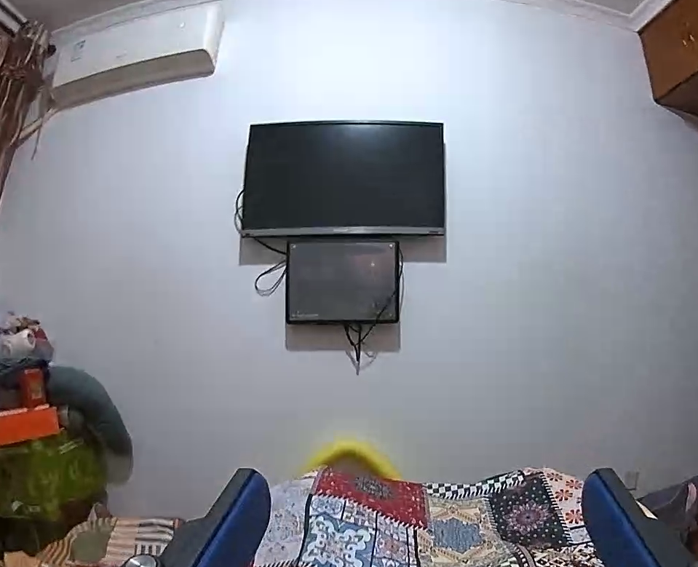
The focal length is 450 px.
Does the camera see pixel (159,378) at a greater distance than pixel (407,507)? Reply YES or NO.
YES
How far does pixel (84,461) sit from pixel (159,378) (metres)?
0.46 m
Is it pixel (103,275) or pixel (84,461) that's closer to the camera?
pixel (84,461)
From where this photo was taken, how far away is pixel (154,298) (metres)?
1.65 m
I want to know how far pixel (546,456) is from the camera. (Unit: metres)
1.55 m
